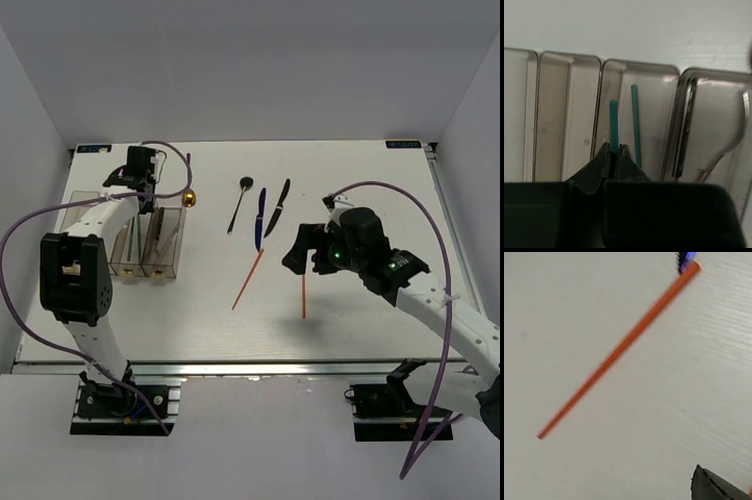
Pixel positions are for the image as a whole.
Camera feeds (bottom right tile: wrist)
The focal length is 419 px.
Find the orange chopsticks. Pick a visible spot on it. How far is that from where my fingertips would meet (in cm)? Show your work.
Where the fingertips would meet: pixel (579, 478), depth ≈ 14.9 cm
Orange chopsticks: pixel (618, 351), depth ≈ 32.8 cm
Forward = object depth - fingertip depth = 32.8 - 14.9 = 17.9 cm
Right of the fingertips ≈ 2.3 cm
Down from the fingertips ≈ -8.0 cm
Total distance = √(forward² + right² + down²) = √(17.9² + 2.3² + (-8.0)²) = 19.7 cm
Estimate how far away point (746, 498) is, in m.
0.113
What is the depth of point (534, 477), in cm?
37.1
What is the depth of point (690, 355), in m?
0.301
